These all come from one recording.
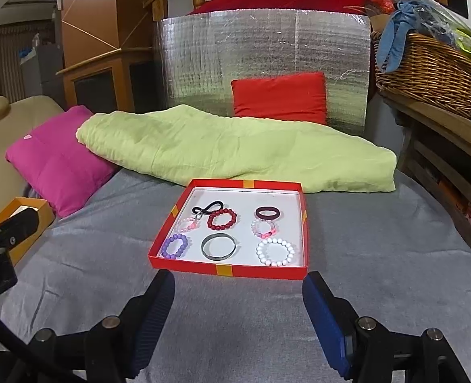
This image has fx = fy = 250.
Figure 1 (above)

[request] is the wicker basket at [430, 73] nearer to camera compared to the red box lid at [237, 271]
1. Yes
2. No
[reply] 2
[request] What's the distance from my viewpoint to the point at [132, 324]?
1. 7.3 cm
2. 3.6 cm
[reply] 1
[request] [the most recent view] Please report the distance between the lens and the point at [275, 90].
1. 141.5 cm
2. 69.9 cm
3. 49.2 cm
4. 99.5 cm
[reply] 4
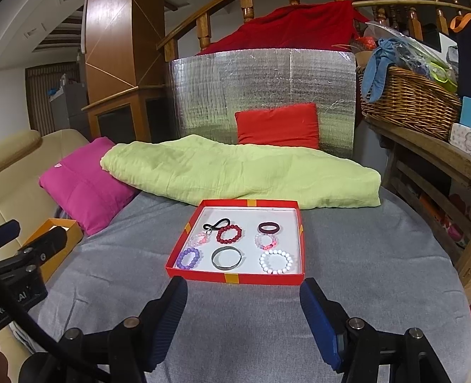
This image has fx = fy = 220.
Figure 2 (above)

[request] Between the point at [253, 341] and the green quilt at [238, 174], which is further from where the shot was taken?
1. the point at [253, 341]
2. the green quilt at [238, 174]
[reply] 2
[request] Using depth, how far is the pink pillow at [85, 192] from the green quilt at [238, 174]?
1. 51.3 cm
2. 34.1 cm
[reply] 1
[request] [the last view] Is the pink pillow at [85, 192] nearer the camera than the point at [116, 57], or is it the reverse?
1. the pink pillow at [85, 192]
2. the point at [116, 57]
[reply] 1
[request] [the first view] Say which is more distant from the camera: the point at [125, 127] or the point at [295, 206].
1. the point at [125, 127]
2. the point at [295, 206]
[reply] 1
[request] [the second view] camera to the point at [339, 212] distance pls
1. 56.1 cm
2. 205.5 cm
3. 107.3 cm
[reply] 1
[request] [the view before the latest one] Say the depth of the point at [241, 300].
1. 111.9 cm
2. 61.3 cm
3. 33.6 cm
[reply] 3
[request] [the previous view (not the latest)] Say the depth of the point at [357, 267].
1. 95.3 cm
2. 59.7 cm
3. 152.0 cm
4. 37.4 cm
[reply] 4
